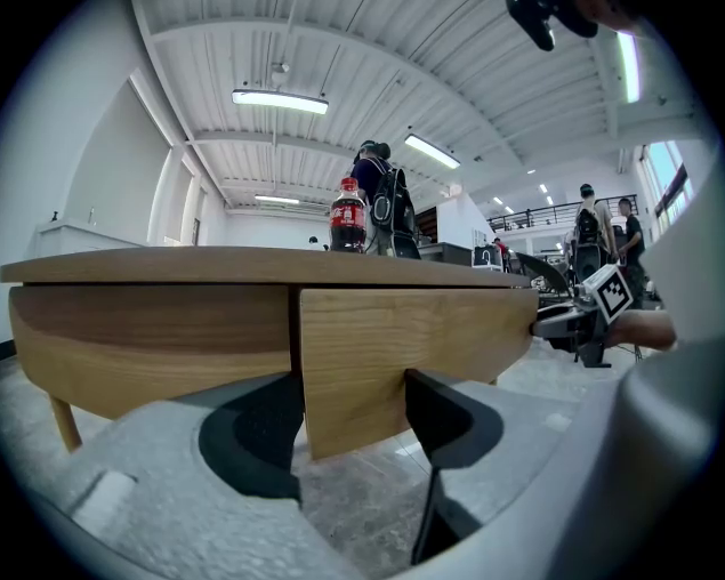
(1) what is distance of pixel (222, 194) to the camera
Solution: About 3.67 m
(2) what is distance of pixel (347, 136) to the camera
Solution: About 2.38 m
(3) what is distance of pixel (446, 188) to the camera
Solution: About 3.85 m
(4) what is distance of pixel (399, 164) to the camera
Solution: About 3.18 m
